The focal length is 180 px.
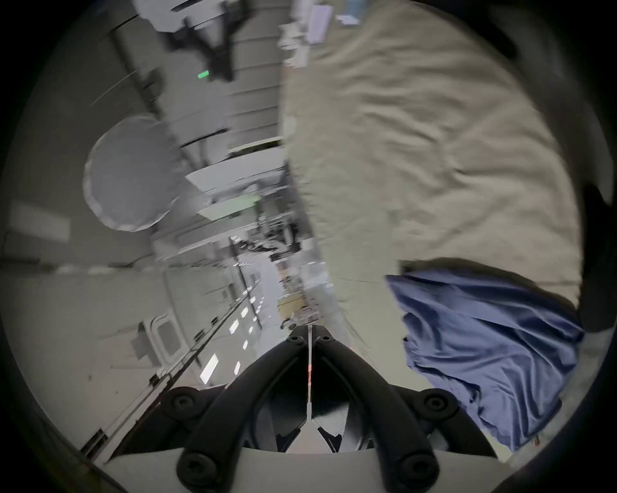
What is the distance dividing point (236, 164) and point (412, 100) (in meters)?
3.039

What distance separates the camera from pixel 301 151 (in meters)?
0.735

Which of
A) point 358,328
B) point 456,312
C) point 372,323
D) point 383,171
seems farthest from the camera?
point 358,328

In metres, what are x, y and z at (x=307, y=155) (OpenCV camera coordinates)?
(-0.007, -0.386, 0.703)

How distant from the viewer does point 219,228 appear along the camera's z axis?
18.741 ft

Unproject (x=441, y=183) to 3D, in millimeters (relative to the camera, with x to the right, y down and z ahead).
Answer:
(216, -105, 235)

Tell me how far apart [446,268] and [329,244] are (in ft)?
2.028

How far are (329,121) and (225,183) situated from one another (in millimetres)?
3275

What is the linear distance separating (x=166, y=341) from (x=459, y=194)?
13.449 feet

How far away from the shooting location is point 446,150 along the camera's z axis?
0.657 feet

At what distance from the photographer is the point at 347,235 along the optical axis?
645 millimetres

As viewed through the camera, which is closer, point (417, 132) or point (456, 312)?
point (417, 132)

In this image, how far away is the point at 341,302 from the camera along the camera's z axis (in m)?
1.051

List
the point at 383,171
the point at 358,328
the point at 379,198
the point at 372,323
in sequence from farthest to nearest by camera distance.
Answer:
the point at 358,328 > the point at 372,323 > the point at 379,198 > the point at 383,171

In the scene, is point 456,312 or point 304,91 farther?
point 304,91

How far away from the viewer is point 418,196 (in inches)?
11.59

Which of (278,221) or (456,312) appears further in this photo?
(278,221)

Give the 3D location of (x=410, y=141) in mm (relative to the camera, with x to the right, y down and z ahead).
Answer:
(180, -188, 255)

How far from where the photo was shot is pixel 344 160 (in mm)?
476

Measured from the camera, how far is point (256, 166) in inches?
120.34

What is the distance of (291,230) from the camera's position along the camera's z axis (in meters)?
4.437

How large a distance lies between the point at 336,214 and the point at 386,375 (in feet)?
2.807

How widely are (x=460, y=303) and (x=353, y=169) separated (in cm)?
41.1
